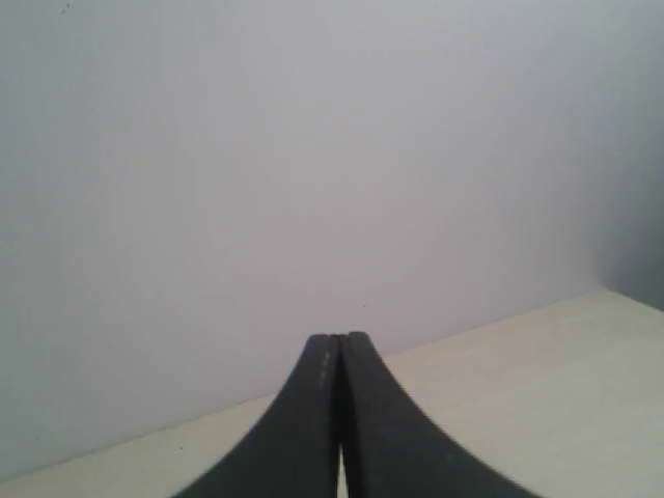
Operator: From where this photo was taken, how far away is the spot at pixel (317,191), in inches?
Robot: I'd estimate 25.5 inches.
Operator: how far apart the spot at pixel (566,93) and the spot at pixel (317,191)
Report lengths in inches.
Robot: Close to 13.2 inches.
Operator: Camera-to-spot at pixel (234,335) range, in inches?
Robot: Roughly 27.0 inches from the viewpoint.
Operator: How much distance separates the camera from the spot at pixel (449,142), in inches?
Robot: I'd say 25.6 inches.
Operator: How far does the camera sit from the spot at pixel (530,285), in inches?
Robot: 28.2 inches or so.
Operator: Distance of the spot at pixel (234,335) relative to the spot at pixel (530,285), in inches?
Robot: Just about 16.3 inches.
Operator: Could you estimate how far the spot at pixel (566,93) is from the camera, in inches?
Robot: Roughly 25.5 inches from the viewpoint.
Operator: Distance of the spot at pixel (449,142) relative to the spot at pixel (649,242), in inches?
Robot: About 12.9 inches apart.
